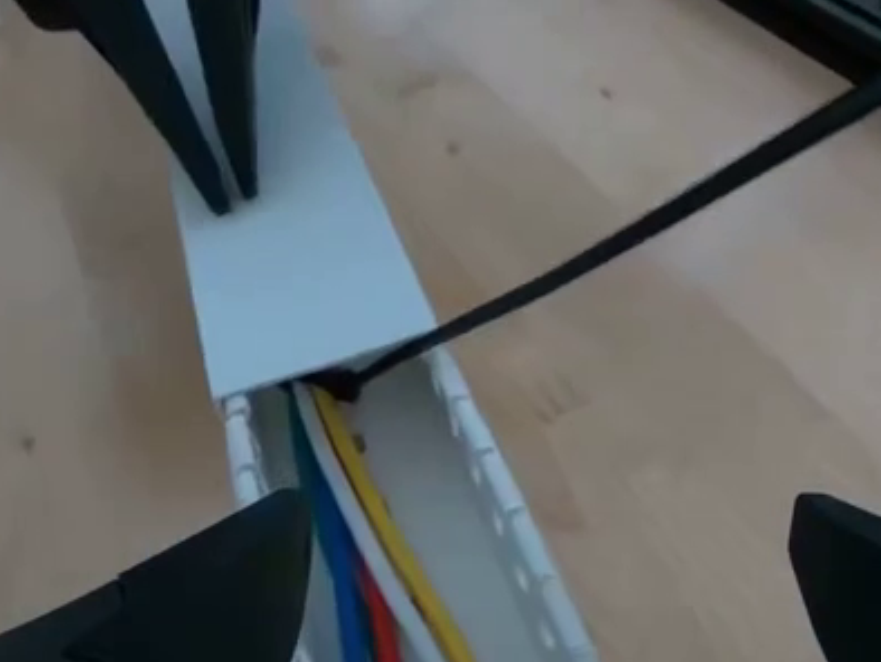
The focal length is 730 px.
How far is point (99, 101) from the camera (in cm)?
32.3
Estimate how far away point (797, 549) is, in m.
0.10
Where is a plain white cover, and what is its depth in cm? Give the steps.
Location: (300, 269)
Endpoints: (182, 237), (360, 158)
Span in the image = √((360 − 182)² + (237 − 158)²) = 195 px
Real span ≈ 5.3 cm
Distance = focal length × real span ÷ span in the image = 730 × 5.3 ÷ 195 = 19.8 cm
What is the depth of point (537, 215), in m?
0.26
